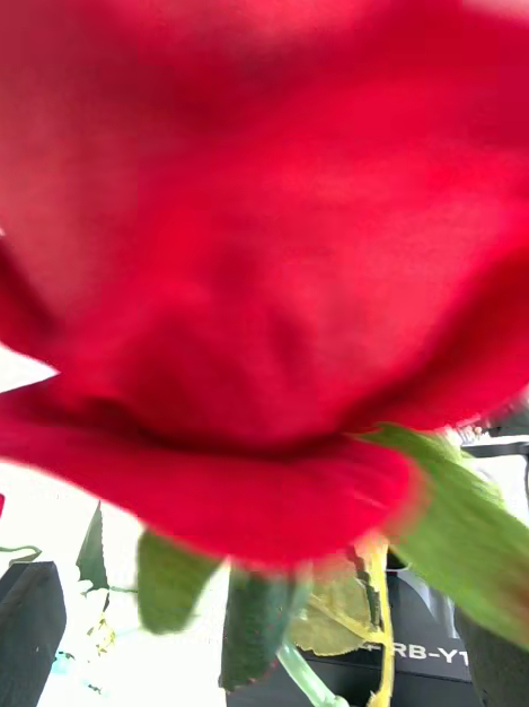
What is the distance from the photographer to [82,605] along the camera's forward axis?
1.043ft

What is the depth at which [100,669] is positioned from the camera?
1.004ft

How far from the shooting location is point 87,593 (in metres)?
0.33

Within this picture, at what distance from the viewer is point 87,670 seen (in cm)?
30.0

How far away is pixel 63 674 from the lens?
0.29 meters
